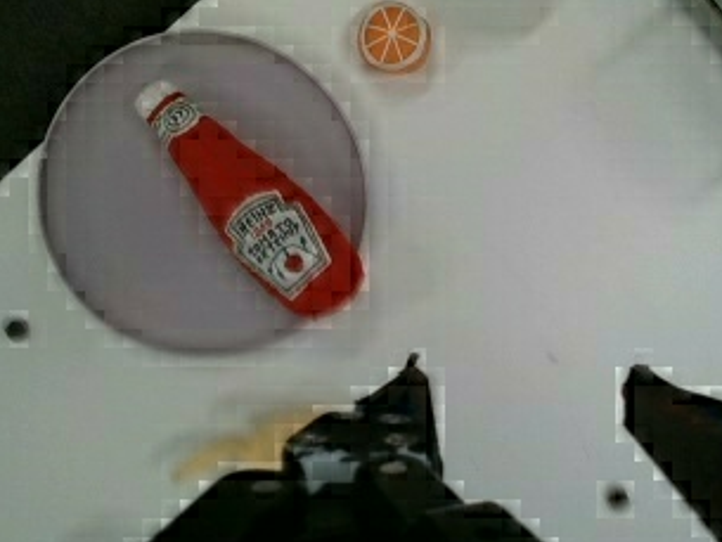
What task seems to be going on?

A gripper handling toy food items

Estimate how far the surface at (422, 183) lies from the worktop seen at (588, 202) in the physical scene.

13.3 cm

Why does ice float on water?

Ice floats because it is less dense than liquid water.

Distance of the surface at (297, 398) from the lens?

57.2 cm

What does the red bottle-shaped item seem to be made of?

Soft fabric, like a plush toy

Can you tell how far the surface at (687, 121) is from the camera?

57.5 cm

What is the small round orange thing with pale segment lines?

It looks like a toy or model orange slice.

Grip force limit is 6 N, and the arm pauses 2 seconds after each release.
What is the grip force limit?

6 N

From where the camera sits, does the worktop seen at (588, 202) lie nearer than the surface at (427, 493)? Reply YES or NO.

NO

